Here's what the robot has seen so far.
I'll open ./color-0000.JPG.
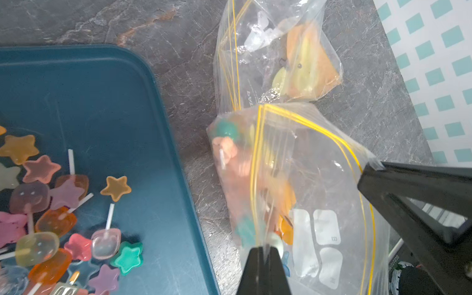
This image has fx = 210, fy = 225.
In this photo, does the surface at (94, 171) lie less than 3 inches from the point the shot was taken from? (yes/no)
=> no
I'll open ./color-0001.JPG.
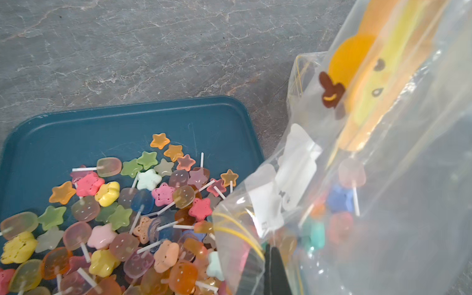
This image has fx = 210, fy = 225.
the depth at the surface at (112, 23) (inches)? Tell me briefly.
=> Looks like 14.8 inches.
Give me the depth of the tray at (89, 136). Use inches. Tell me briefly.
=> Approximately 10.7 inches.
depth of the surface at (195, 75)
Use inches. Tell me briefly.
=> Roughly 13.7 inches from the viewpoint.
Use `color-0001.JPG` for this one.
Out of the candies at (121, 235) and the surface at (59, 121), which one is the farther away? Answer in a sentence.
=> It's the surface at (59, 121).
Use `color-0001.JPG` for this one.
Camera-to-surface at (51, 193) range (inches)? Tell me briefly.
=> 9.4 inches or so.
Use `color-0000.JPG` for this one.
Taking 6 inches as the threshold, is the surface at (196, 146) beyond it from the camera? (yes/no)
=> yes
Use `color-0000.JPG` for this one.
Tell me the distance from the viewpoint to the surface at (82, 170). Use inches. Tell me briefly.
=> Close to 7.8 inches.
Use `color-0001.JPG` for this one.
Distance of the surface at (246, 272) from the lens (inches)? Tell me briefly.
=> Close to 3.1 inches.
